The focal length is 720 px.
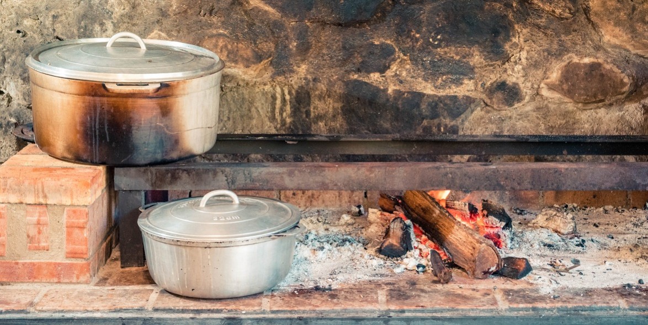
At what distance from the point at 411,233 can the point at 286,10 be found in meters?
1.26

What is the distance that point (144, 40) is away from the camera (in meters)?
3.25

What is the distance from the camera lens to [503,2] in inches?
143

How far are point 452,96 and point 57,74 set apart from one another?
6.50 ft

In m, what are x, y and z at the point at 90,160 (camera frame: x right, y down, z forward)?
(-0.94, -0.01, 2.87)

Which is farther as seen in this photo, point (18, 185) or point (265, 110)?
point (265, 110)

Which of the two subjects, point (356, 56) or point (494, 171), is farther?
point (356, 56)

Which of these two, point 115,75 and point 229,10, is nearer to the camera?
point 115,75

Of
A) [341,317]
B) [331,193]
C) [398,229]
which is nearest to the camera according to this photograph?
[341,317]

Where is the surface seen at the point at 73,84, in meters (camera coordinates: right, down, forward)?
(-0.96, -0.30, 2.74)

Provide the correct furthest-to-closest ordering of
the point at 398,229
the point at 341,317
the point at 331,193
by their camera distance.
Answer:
the point at 331,193, the point at 398,229, the point at 341,317

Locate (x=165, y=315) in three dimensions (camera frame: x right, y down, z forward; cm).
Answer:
(-58, 56, 262)

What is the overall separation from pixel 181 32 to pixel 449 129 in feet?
4.86

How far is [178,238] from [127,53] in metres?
0.84

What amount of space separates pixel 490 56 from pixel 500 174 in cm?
89

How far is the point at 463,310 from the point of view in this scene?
268 cm

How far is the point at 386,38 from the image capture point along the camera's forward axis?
144 inches

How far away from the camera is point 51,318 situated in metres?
2.59

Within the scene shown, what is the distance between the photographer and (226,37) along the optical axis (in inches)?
142

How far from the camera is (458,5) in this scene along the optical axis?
142 inches

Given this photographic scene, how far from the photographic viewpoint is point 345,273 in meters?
3.04

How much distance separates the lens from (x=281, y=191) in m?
3.94

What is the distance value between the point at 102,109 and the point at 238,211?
25.9 inches
